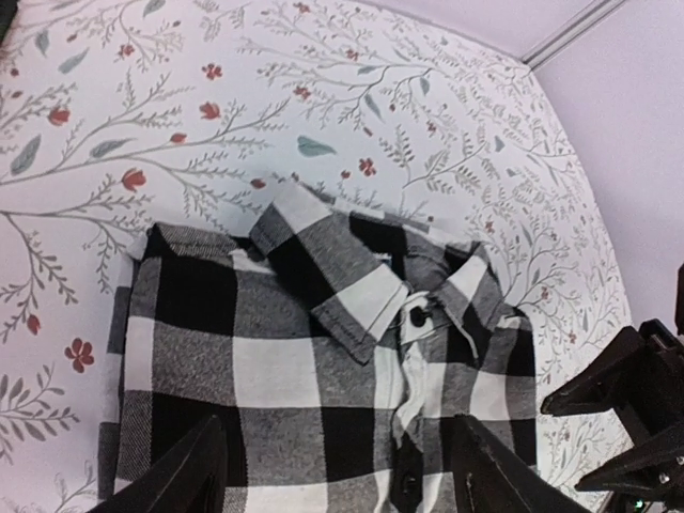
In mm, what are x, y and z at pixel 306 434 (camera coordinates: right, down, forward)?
(-14, 81, 147)

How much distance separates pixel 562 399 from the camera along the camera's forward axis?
17.8 cm

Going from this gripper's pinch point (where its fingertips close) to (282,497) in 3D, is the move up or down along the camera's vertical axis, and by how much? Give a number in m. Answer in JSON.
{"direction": "down", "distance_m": 0.048}

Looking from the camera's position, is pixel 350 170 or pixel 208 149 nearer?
pixel 208 149

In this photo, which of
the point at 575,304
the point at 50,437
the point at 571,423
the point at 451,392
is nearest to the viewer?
the point at 50,437

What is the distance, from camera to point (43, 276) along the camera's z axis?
151 mm

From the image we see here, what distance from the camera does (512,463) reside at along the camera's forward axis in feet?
0.212

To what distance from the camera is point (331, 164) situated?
0.265 meters

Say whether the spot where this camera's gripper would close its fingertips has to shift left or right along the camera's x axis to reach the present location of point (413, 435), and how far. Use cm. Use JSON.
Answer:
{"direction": "right", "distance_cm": 4.1}

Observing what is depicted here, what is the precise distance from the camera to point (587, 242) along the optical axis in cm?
45.6

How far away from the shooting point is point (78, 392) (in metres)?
0.144

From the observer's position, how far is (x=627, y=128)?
0.490m

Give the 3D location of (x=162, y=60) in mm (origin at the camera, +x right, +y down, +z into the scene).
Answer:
(-130, -141, 223)

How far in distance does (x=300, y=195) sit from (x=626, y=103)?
655 mm

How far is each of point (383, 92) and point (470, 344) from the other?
241 mm

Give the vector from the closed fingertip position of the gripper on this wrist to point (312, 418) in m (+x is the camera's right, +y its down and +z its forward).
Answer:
(-0.012, 0.023, 0.059)

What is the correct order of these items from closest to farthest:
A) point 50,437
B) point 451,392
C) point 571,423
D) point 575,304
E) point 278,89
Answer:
1. point 50,437
2. point 451,392
3. point 278,89
4. point 571,423
5. point 575,304

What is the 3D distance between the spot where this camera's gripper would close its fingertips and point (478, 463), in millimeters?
39

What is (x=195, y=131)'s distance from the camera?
220 millimetres

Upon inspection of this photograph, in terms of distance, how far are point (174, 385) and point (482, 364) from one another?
0.620 feet

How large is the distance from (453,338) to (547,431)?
0.214 meters

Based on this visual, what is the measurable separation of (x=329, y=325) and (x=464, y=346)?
0.296 feet

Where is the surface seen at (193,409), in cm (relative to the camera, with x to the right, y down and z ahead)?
(-5.7, 6.2, 12.7)

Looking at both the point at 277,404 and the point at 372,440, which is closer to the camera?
the point at 277,404

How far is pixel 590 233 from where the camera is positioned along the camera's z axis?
47.0 centimetres

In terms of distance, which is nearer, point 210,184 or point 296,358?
point 296,358

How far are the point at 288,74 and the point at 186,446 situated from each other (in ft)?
0.913
